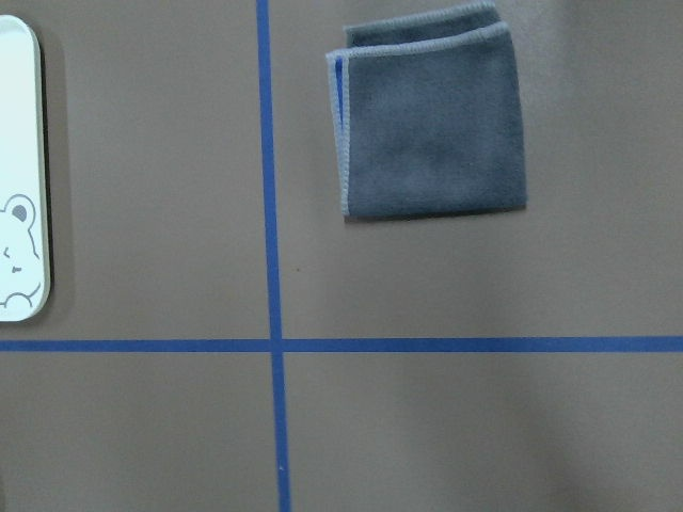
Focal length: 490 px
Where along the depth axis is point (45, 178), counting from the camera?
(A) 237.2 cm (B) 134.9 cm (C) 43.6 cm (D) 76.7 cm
C
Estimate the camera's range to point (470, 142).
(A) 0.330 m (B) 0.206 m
A
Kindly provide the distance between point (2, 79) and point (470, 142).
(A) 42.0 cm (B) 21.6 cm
A
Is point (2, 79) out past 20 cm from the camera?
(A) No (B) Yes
B
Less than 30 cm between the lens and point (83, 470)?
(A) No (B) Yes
A
